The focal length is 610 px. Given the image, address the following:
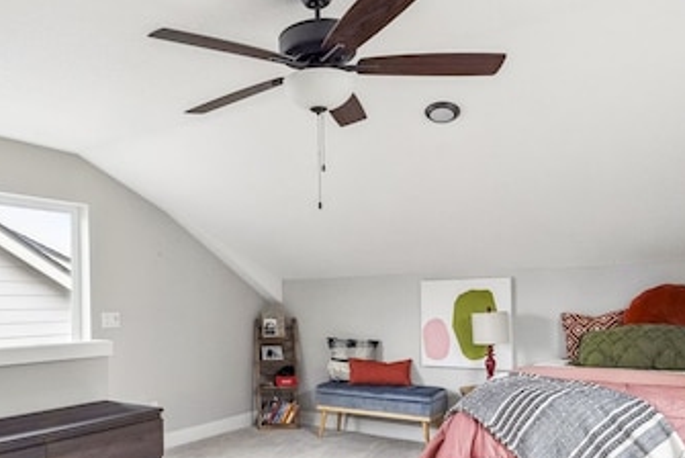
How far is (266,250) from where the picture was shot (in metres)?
5.47

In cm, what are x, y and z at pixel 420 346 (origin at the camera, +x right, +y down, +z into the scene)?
(65, 104, 533)

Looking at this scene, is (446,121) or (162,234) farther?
(162,234)

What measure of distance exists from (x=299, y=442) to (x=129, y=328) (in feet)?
5.75

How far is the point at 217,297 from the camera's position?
5.49 metres

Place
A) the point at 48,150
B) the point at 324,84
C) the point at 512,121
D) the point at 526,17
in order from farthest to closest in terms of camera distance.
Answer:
the point at 48,150 → the point at 512,121 → the point at 526,17 → the point at 324,84

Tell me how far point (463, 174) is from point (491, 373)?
1677 millimetres

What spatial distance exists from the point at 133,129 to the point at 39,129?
0.60 m

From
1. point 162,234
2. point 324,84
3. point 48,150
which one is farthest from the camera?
point 162,234

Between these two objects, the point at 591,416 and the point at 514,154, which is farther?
the point at 514,154

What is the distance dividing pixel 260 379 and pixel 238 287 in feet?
3.03

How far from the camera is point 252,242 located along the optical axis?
535 centimetres

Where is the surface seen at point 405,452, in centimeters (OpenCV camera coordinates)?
(49, 179, 476)

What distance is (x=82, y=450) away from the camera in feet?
7.99

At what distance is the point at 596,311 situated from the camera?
4716 millimetres

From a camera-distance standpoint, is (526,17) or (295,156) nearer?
(526,17)

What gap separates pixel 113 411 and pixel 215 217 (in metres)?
2.44

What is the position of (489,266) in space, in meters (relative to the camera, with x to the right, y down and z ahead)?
(1.14, 0.33, 5.04)

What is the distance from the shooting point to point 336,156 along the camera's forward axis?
402cm

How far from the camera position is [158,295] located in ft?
16.0

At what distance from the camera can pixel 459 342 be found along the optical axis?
16.9 ft

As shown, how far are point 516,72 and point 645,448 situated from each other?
180cm

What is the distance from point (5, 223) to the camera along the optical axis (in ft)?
13.0
